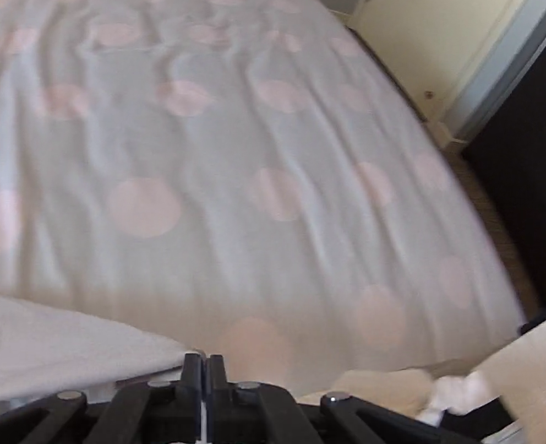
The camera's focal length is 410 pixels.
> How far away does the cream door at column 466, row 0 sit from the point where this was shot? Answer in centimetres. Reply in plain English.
The cream door at column 466, row 0 lies at roughly 135.3 cm from the camera.
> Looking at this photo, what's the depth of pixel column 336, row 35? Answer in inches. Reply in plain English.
The camera sees pixel column 336, row 35 at a depth of 30.6 in.
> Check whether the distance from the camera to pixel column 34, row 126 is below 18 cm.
no
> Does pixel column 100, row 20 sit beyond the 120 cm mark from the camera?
no
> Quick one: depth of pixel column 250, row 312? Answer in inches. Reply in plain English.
The camera sees pixel column 250, row 312 at a depth of 13.8 in.
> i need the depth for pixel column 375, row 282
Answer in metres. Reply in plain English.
The estimated depth of pixel column 375, row 282 from the camera is 0.422 m.
